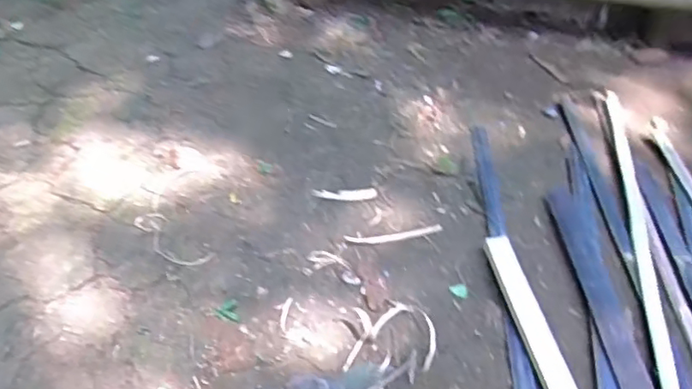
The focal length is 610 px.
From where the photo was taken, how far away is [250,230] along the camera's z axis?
99.9cm

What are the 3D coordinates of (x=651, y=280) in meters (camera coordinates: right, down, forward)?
(0.489, 0.138, 0.972)

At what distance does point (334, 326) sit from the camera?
0.884 metres

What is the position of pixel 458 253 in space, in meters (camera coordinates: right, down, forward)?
(0.185, 0.096, 0.995)

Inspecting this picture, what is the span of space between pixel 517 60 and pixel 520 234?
535 millimetres

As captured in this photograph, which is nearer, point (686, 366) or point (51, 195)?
point (686, 366)

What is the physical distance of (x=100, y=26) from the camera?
53.65 inches

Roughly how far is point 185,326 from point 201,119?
0.465m

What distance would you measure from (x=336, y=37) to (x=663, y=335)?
2.977 ft

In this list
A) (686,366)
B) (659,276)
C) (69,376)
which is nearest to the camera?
(69,376)

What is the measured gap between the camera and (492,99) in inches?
51.79

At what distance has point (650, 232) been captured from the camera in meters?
1.056

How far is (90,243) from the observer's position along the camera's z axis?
3.091 ft

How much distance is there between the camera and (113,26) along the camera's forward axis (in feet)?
4.482

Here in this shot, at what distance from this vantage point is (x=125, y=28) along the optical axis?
1362 millimetres

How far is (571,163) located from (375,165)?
1.261ft

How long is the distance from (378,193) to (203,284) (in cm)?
34.0

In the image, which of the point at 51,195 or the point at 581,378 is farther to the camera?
the point at 51,195

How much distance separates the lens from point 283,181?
107.9cm

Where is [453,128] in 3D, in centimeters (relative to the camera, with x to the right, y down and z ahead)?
(21.9, -13.3, 123.4)

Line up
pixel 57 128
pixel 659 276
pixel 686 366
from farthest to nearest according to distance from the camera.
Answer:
pixel 57 128
pixel 659 276
pixel 686 366

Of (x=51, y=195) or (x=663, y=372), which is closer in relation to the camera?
(x=663, y=372)

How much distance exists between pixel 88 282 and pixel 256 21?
2.547 feet
